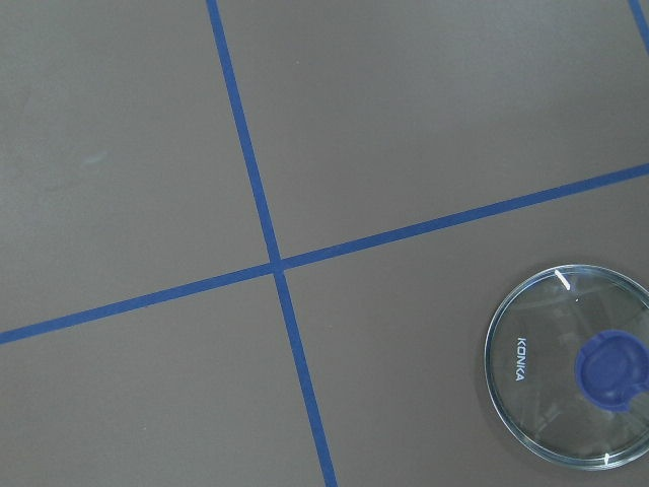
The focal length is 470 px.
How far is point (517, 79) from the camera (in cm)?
45.3
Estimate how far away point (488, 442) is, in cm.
41.2
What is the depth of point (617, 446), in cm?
40.6
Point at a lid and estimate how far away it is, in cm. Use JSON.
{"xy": [566, 349], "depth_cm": 41.9}
